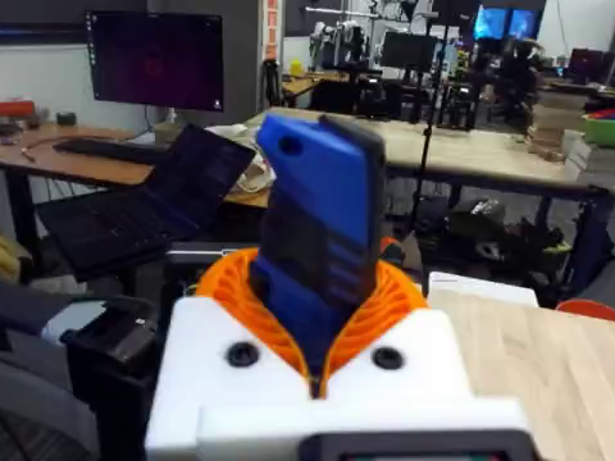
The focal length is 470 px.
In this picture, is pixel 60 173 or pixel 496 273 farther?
pixel 496 273

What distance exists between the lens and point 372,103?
2.762 meters

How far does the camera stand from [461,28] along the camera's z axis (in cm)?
494.5

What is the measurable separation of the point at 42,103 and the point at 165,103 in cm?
69.9

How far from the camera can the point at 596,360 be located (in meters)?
0.720

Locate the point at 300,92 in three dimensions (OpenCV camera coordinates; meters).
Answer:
(-0.053, -1.014, 3.426)

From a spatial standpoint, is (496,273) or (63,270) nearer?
(63,270)

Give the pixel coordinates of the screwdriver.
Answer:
(318, 243)

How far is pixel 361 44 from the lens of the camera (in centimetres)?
383.9

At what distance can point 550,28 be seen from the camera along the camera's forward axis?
16.769 feet

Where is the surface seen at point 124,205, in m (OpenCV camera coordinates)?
(-0.392, -0.054, 1.004)

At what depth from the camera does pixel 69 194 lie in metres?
2.186

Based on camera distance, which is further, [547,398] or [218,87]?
[218,87]

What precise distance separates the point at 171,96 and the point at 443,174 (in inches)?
44.70

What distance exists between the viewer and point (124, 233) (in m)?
0.890

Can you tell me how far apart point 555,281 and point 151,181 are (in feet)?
6.554

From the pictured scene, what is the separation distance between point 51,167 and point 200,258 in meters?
1.443

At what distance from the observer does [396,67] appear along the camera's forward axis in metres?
4.151
